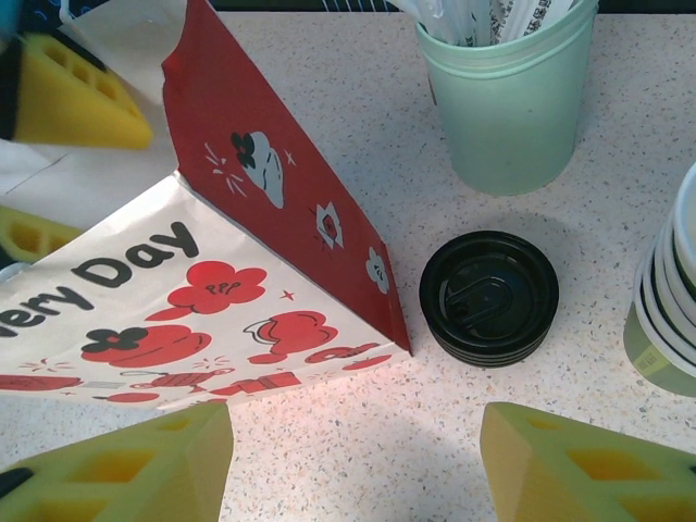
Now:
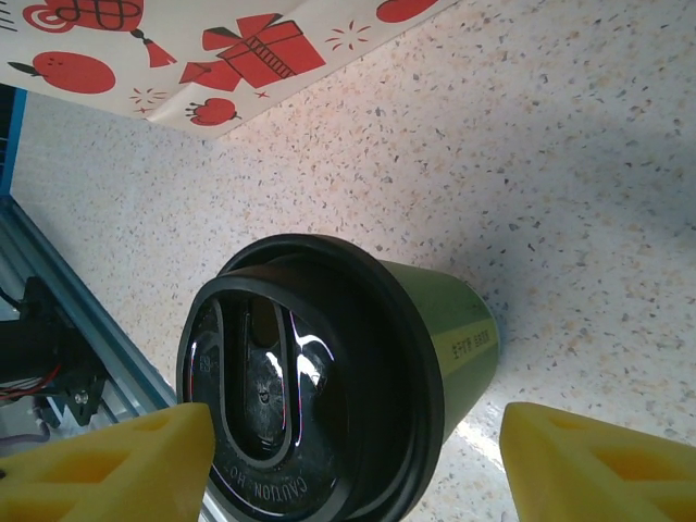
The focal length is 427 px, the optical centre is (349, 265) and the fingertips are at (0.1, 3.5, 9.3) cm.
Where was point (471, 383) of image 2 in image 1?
out of view
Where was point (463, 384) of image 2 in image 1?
out of view
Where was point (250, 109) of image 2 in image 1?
[237, 401]
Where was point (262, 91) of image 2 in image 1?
[251, 394]
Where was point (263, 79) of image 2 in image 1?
[256, 390]
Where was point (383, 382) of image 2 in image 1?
out of view
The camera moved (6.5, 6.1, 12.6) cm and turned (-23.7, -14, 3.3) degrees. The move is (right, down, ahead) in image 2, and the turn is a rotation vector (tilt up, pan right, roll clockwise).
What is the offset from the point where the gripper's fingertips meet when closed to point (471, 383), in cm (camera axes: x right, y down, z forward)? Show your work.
Match in image 1: out of view, so can't triangulate
Depth ≈ 15.3 cm
Right of the camera = (x - centre x) × depth / focal length = (471 - 349) × 15.3 / 427 = 4.4 cm
Down from the camera = (y - centre y) × depth / focal length = (383 - 265) × 15.3 / 427 = 4.2 cm
From the fingertips = (right, down, depth) - fingertips = (4.4, 4.2, 15.3) - (0.1, 3.5, 9.3) = (4.3, 0.7, 6.0) cm
Between the fingers? no
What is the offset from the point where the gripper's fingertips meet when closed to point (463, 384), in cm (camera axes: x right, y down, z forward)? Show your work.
Match in image 1: out of view, so can't triangulate
Depth ≈ 14.2 cm
Right of the camera = (x - centre x) × depth / focal length = (463 - 349) × 14.2 / 427 = 3.8 cm
Down from the camera = (y - centre y) × depth / focal length = (384 - 265) × 14.2 / 427 = 4.0 cm
From the fingertips = (right, down, depth) - fingertips = (3.8, 4.0, 14.2) - (0.1, 3.5, 9.3) = (3.7, 0.5, 4.9) cm
Between the fingers? no
